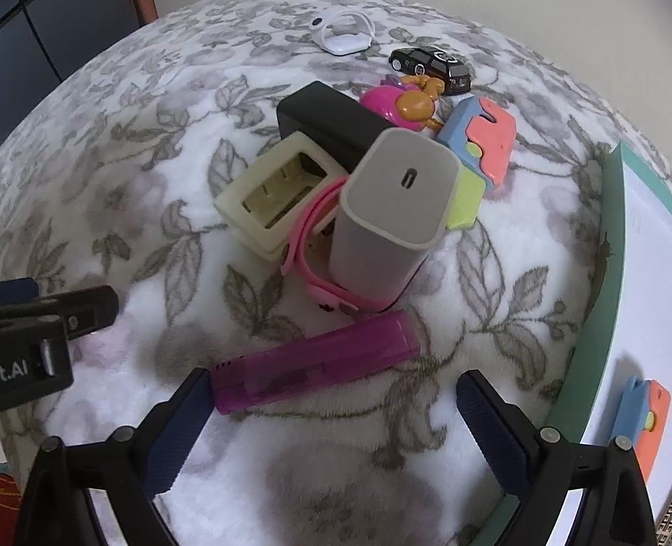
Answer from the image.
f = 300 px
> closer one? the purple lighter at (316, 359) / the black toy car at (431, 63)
purple lighter
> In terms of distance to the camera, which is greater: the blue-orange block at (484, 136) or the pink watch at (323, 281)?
blue-orange block
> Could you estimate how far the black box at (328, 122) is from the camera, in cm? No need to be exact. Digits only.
12
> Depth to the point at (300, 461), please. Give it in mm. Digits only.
97
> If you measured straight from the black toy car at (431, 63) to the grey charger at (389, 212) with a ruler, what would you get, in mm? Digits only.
184
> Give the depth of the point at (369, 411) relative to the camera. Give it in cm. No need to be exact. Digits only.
11
